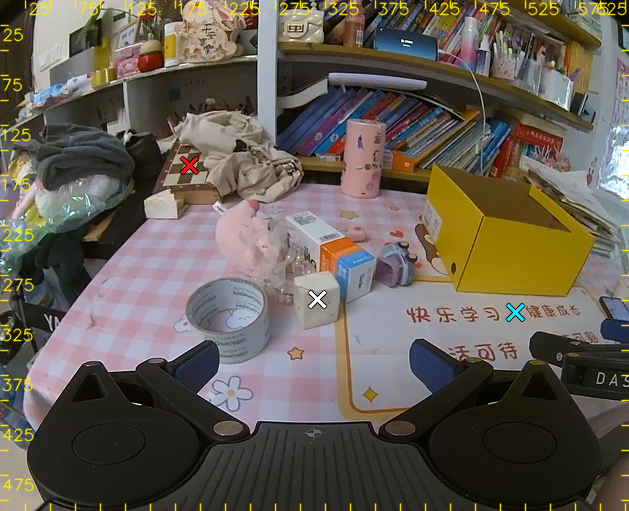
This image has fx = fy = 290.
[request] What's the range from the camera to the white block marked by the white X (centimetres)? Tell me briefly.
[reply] I'd estimate 29.4 centimeters.
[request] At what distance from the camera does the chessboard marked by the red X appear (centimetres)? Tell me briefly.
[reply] Looks like 54.9 centimeters.
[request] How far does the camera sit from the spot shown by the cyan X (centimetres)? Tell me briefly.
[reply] 34.4 centimeters from the camera.
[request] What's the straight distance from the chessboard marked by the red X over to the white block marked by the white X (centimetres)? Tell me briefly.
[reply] 44.5 centimeters or so.
